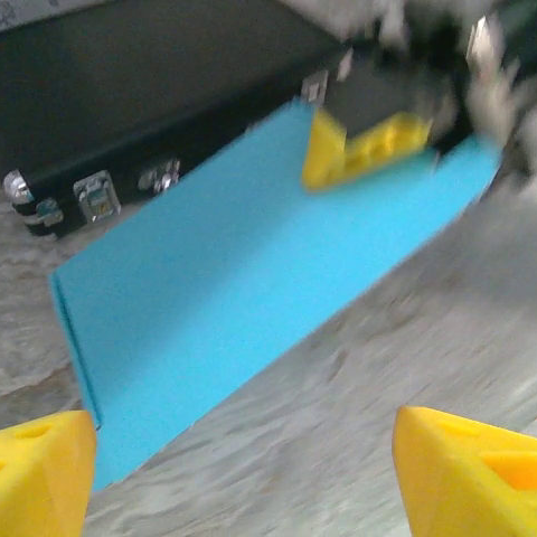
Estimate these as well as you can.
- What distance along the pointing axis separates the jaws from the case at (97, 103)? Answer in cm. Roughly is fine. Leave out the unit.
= 27
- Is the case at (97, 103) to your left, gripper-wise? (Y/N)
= Y
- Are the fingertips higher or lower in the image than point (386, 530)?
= higher
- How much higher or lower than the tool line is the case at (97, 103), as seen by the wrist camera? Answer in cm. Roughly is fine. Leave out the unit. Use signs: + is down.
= -4
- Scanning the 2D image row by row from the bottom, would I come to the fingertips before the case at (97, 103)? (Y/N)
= Y
